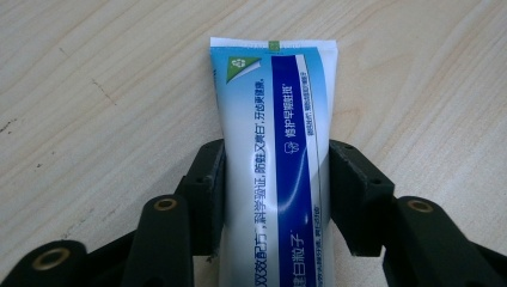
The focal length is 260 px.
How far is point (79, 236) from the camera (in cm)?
10.5
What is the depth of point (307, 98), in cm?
8.9
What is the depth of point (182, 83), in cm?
12.3
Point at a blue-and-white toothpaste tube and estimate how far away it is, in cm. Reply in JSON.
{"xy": [273, 74], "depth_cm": 9.1}
